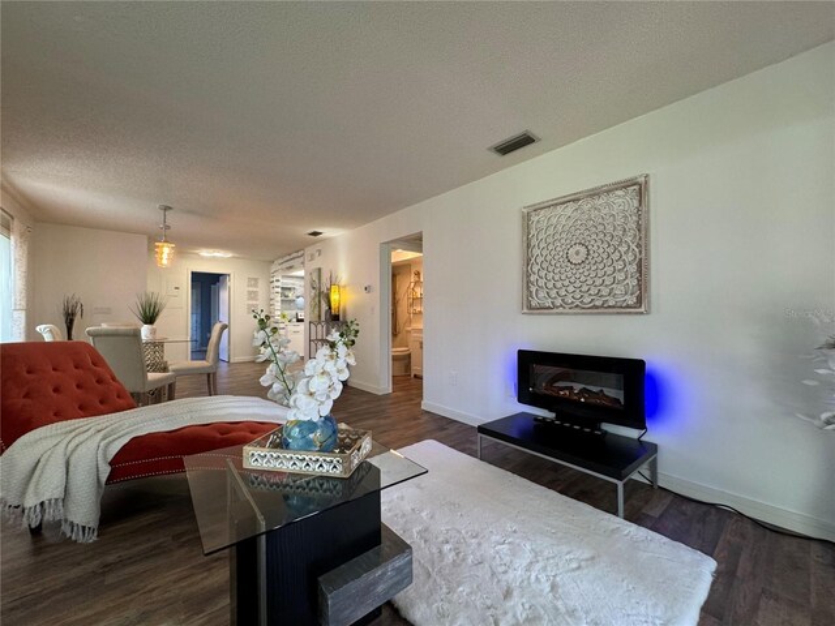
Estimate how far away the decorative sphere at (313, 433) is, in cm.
123.7
